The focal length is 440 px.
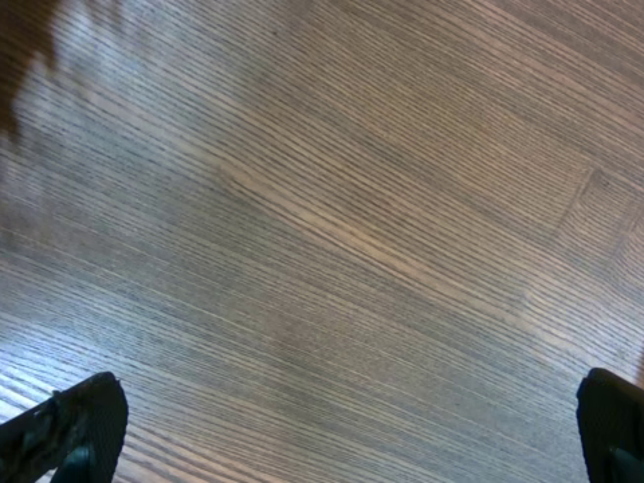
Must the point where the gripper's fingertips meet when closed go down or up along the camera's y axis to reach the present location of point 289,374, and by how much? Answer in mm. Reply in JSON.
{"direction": "down", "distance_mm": 33}

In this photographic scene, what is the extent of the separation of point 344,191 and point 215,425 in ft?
0.435

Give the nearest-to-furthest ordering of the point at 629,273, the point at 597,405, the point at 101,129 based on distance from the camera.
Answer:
the point at 597,405 < the point at 101,129 < the point at 629,273

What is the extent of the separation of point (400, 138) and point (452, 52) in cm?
4.9

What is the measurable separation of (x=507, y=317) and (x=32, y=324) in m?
0.232

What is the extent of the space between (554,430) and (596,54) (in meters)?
0.202

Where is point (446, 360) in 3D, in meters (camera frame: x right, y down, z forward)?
(0.065, 0.062, 0.222)

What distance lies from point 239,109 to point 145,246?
0.254ft

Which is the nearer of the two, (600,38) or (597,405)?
(597,405)

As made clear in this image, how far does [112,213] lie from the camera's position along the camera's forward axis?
0.678 feet

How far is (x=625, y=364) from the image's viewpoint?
0.229m

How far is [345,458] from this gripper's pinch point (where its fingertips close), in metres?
0.152

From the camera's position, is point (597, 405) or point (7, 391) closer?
point (597, 405)

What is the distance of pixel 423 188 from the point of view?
214 mm

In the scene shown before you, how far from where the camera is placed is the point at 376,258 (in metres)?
0.215

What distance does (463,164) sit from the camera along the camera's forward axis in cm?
21.4

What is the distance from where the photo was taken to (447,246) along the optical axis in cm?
21.7

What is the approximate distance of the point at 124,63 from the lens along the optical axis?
201 millimetres

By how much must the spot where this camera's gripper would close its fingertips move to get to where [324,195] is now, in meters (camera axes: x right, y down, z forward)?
(-0.005, -0.056, 0.116)

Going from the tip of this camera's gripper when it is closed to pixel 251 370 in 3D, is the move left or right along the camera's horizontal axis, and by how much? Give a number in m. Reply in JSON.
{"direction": "left", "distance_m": 0.040}

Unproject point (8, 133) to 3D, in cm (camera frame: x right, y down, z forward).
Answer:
(-13.8, -4.8, 20.1)

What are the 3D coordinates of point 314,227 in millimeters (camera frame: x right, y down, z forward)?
(-3, -7, 212)

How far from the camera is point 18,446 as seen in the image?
7.1 centimetres

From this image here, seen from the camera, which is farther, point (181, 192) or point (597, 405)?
point (181, 192)

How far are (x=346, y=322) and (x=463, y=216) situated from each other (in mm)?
79

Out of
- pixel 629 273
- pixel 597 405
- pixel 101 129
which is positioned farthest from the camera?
pixel 629 273

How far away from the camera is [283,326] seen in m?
0.216
